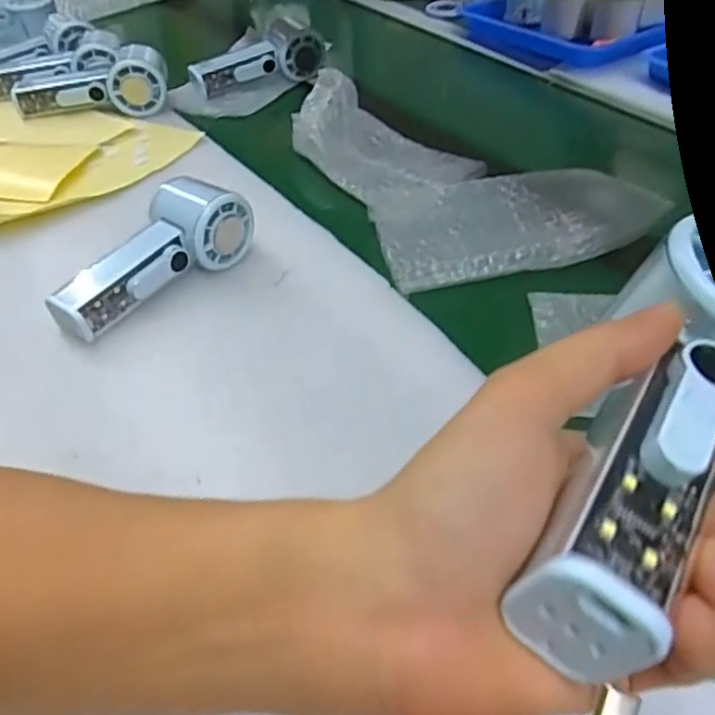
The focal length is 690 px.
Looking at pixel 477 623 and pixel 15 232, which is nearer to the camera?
pixel 477 623

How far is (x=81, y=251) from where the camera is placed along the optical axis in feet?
1.666

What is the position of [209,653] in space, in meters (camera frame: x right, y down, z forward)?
(-0.039, 0.079, 0.183)

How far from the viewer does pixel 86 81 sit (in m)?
0.729

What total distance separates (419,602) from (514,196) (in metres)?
0.464

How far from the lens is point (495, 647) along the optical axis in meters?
0.168

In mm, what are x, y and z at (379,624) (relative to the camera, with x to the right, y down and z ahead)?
(5, 64, 163)

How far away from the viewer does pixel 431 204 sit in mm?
573

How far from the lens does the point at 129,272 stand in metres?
0.474

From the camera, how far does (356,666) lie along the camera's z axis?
167mm

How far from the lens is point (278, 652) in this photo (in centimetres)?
17.5

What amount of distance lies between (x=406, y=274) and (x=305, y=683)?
37.3 cm

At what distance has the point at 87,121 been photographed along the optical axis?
0.737 meters

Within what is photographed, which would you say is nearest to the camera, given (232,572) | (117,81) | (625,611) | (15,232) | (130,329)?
(625,611)

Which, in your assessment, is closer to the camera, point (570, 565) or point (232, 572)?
point (570, 565)

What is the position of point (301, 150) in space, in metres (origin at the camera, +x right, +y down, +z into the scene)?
(-0.055, -0.202, 0.670)

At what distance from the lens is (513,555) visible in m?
0.166

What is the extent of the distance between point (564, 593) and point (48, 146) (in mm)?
706

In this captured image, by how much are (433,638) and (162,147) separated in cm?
62.5

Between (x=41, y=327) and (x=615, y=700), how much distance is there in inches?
17.58

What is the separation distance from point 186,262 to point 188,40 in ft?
2.747

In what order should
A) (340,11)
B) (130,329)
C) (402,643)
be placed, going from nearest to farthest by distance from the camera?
(402,643) < (130,329) < (340,11)

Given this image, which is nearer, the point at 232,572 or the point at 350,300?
the point at 232,572
